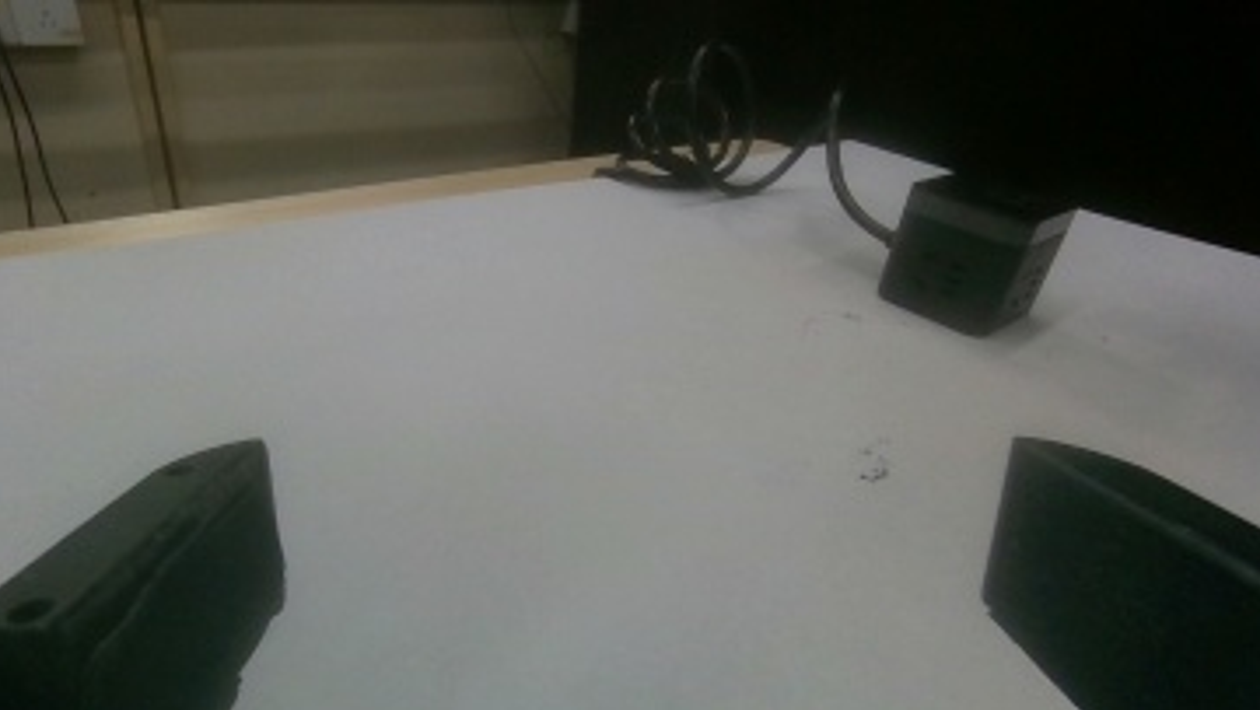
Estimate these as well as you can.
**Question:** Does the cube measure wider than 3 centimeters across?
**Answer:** Yes.

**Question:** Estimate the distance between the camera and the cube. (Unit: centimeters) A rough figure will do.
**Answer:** 34

